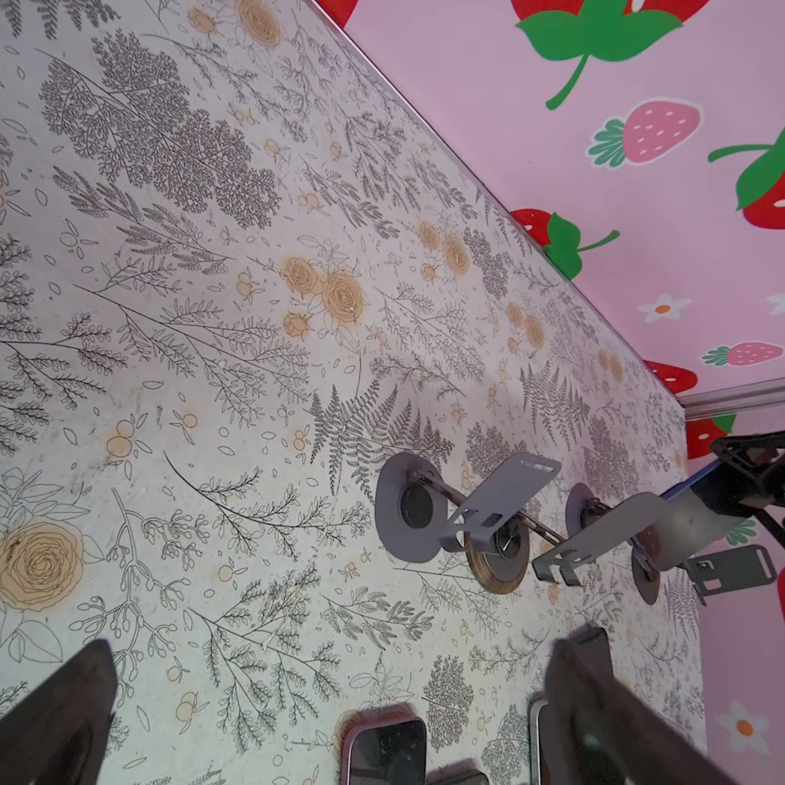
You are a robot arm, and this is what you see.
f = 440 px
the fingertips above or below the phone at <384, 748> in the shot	above
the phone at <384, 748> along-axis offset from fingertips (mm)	112
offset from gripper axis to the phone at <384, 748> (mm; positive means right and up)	[+37, -241]
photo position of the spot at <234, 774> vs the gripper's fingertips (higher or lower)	lower
